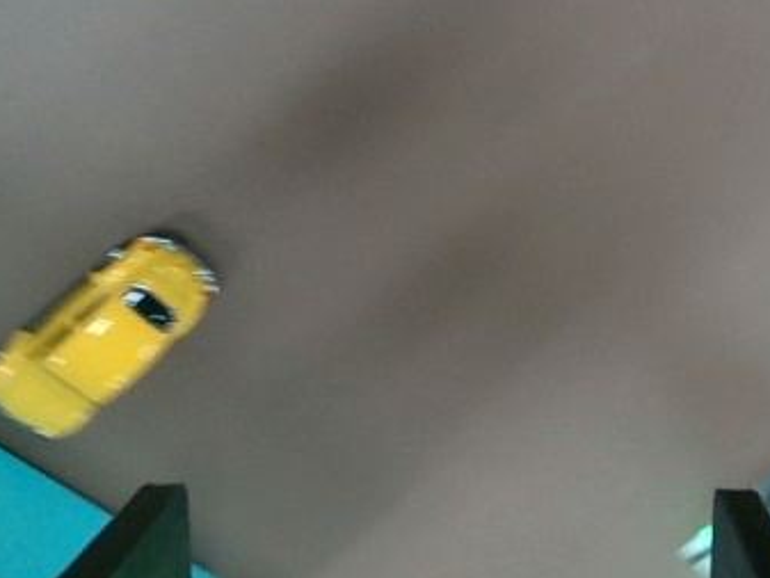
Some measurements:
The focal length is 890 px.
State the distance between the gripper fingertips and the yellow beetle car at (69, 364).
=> approx 27.8 cm
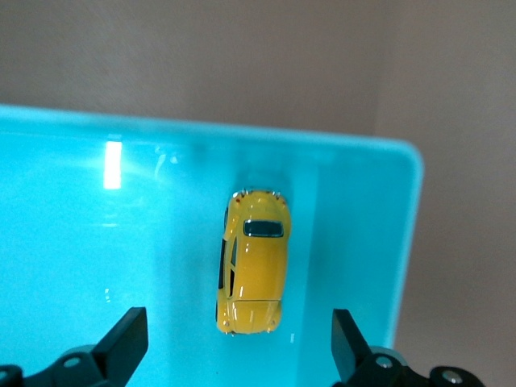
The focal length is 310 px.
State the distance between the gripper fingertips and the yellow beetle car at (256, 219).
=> approx 5.2 cm
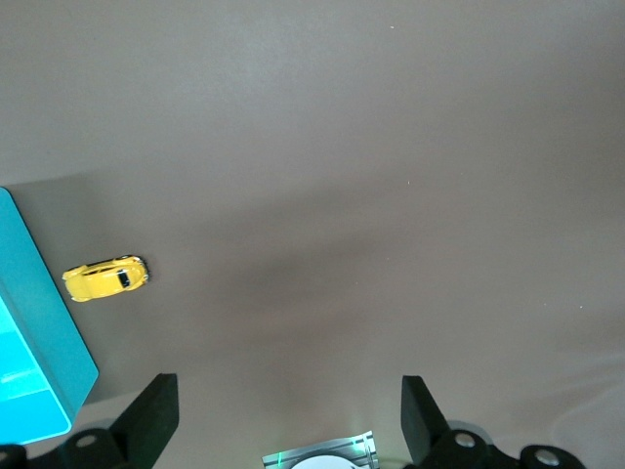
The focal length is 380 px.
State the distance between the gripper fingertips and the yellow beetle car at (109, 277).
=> approx 41.6 cm
